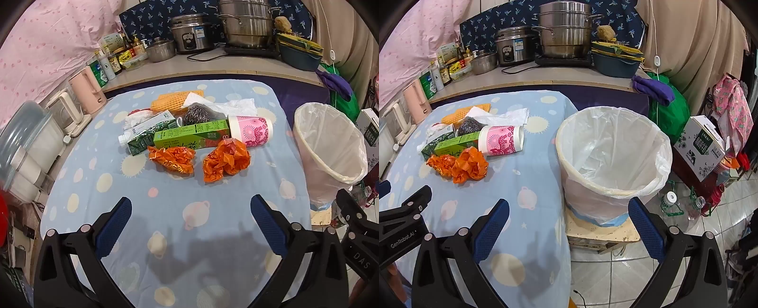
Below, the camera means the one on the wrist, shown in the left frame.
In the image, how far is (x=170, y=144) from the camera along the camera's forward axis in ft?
0.926

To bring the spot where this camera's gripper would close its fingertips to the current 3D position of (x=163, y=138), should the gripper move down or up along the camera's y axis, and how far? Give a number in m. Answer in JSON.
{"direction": "up", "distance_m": 0.065}

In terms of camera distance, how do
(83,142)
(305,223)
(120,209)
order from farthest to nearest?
(83,142) > (305,223) > (120,209)

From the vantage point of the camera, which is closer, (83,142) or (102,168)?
(102,168)

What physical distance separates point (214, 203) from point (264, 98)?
1.102 feet

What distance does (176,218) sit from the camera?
214 mm

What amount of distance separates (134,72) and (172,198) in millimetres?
781

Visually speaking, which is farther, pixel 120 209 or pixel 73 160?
pixel 73 160

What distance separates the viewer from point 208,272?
15.2 cm

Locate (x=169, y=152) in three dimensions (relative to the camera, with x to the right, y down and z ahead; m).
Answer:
(-0.036, -0.003, 0.260)

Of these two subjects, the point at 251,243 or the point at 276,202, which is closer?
the point at 251,243

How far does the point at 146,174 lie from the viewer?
276 mm

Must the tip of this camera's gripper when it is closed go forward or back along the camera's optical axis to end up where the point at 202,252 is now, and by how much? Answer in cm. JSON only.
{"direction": "forward", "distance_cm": 4.2}

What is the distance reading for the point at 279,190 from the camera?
20.9 cm

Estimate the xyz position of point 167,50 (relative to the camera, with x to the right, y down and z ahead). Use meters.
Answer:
(-0.130, -0.607, 0.690)

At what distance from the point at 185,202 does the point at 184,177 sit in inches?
1.87

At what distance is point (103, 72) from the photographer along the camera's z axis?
68.8cm

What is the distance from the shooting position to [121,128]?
0.394 m

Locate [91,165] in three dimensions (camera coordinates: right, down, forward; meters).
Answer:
(-0.265, 0.032, 0.324)

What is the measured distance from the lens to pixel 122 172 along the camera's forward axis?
291mm

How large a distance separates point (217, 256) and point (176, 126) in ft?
0.865

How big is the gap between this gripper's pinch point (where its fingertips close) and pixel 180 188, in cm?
11.9

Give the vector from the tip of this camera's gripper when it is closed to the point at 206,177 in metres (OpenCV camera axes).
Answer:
(0.027, 0.002, 0.097)

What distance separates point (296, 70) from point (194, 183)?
62.2 cm

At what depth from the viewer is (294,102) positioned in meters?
0.542

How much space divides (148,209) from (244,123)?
0.228 meters

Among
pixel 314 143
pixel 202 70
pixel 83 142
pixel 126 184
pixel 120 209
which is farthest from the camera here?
pixel 202 70
